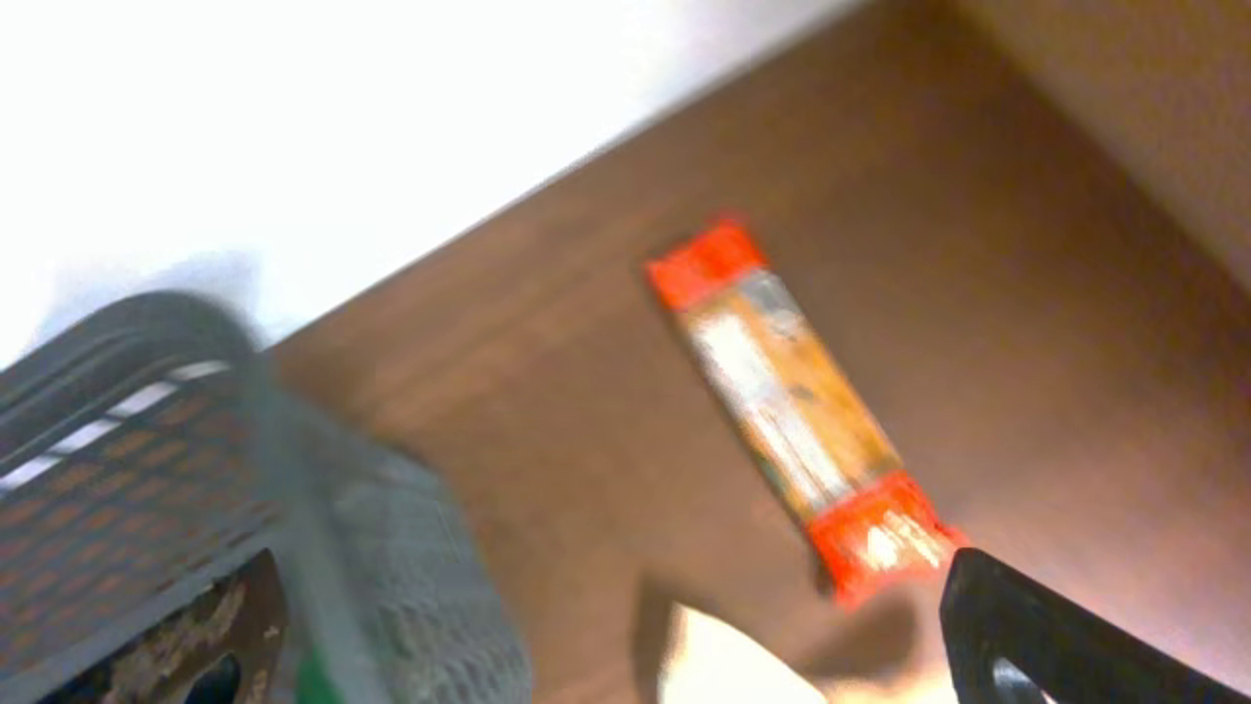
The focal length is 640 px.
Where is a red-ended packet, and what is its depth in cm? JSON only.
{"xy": [831, 466], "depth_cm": 44.2}
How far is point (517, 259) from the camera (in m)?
0.582
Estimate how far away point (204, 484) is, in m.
0.437
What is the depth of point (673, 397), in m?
0.515
